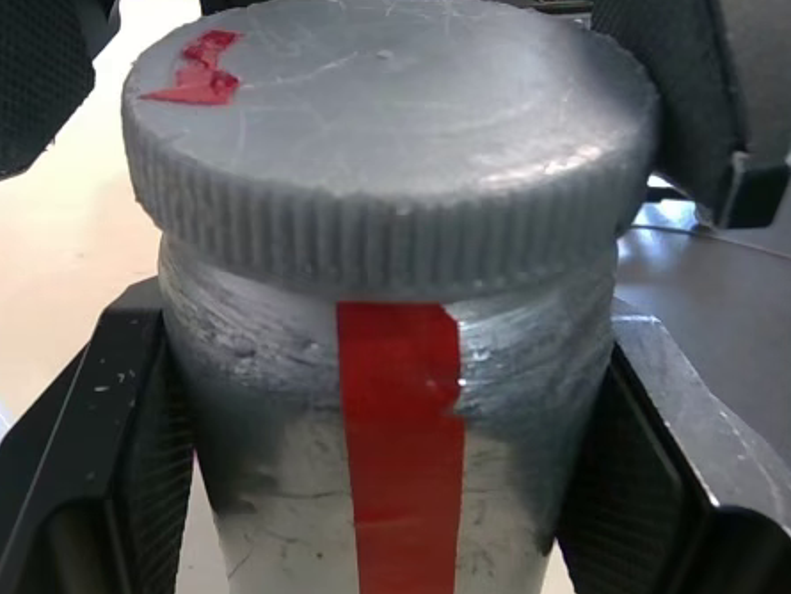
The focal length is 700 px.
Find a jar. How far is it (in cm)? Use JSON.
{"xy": [391, 493], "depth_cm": 6.4}
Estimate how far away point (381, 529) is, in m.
0.066
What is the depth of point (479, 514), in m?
0.066
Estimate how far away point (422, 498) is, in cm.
6.4
